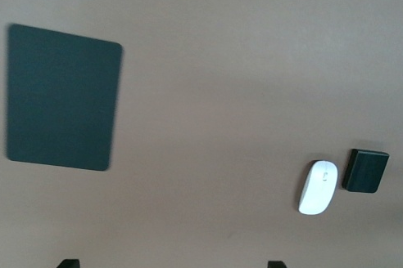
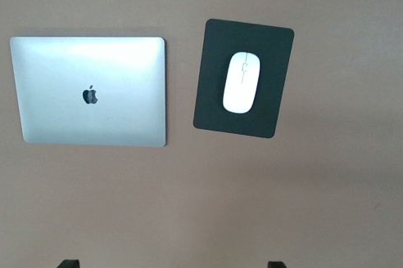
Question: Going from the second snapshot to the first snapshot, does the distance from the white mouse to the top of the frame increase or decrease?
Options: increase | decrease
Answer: increase

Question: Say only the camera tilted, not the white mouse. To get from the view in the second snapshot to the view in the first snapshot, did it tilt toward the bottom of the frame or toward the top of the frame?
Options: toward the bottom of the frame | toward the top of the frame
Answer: toward the top of the frame

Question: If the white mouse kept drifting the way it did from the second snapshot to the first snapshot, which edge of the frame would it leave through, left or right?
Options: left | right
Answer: right

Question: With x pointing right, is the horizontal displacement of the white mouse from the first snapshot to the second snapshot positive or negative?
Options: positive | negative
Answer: negative

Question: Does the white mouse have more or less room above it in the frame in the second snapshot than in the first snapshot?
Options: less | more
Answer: less

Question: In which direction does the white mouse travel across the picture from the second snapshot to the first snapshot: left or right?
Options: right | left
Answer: right

